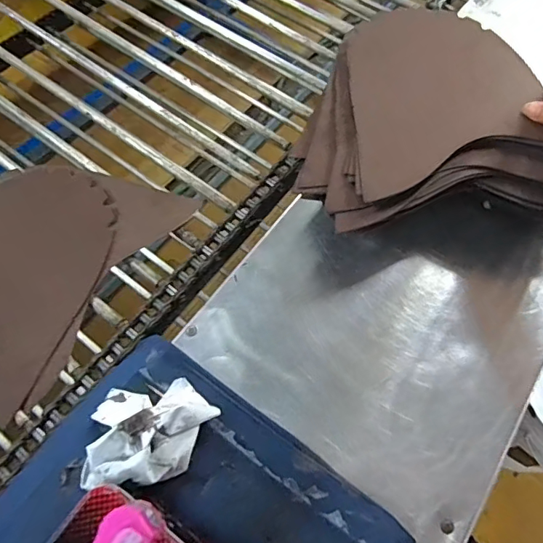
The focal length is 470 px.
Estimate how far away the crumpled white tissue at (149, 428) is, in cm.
39.0
